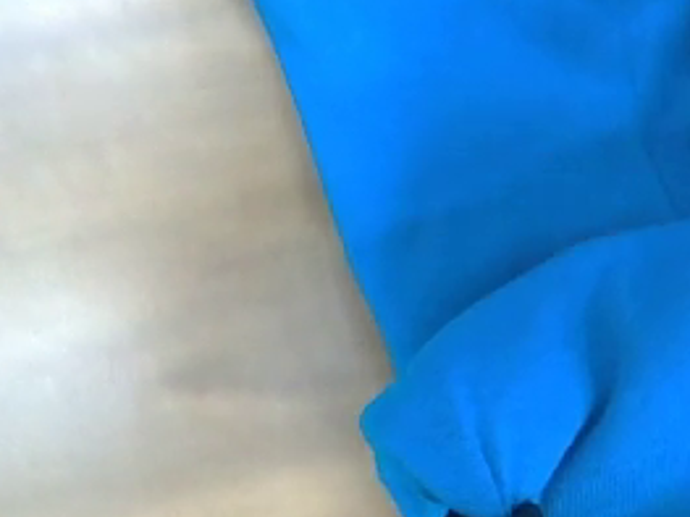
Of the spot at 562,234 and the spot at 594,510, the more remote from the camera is the spot at 562,234.
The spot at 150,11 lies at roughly 22.6 cm from the camera.
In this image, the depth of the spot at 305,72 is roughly 22.2 cm.
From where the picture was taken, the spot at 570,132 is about 23.1 cm away.
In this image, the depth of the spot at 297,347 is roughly 24.8 cm.
